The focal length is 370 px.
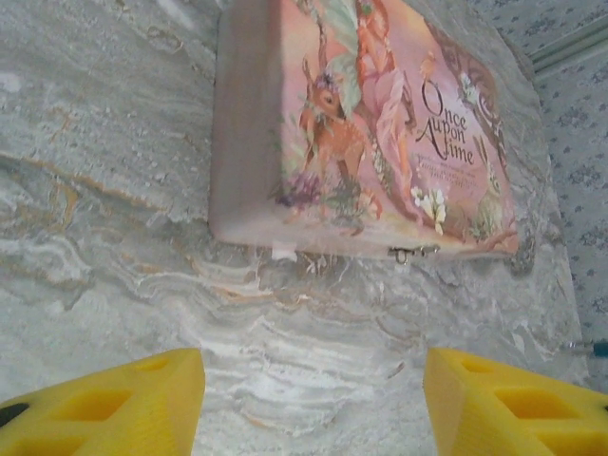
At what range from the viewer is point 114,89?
212mm

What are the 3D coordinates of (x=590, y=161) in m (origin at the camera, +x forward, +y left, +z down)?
(0.655, -0.513, -0.117)

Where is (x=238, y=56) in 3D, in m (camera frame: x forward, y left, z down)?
(0.222, 0.038, -0.103)

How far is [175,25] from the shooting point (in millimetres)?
244

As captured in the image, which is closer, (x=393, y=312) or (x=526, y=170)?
(x=393, y=312)

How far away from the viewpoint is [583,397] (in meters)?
0.066

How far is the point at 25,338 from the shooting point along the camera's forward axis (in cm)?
16.7

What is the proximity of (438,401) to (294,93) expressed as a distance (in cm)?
14.7

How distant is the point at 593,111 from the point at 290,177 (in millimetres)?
748

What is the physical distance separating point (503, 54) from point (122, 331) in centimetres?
69.3

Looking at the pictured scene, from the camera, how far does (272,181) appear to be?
17.3 centimetres

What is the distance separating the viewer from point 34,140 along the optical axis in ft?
0.601

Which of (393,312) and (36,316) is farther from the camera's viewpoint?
(393,312)

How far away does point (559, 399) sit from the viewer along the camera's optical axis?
0.067m

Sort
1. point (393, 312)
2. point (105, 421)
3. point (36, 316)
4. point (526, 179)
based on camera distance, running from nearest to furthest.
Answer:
point (105, 421) < point (36, 316) < point (393, 312) < point (526, 179)

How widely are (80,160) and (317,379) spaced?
204mm

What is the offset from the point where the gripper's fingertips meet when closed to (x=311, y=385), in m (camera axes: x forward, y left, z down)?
(0.167, -0.004, 0.075)

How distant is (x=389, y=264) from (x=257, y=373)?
0.158 m

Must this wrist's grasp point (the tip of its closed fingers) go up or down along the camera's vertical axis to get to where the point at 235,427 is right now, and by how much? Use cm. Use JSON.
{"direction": "down", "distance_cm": 8.4}

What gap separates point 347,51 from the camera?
0.214 m

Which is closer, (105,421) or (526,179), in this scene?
(105,421)

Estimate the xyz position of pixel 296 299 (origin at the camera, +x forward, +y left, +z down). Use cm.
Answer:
(26.6, 0.4, 5.1)

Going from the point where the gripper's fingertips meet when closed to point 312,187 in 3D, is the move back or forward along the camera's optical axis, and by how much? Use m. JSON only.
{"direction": "forward", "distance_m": 0.086}

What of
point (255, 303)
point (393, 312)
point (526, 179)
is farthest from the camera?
point (526, 179)

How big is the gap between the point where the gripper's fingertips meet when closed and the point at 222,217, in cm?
13.8

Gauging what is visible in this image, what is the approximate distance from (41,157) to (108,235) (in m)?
0.049

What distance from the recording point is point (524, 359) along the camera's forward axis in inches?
18.24
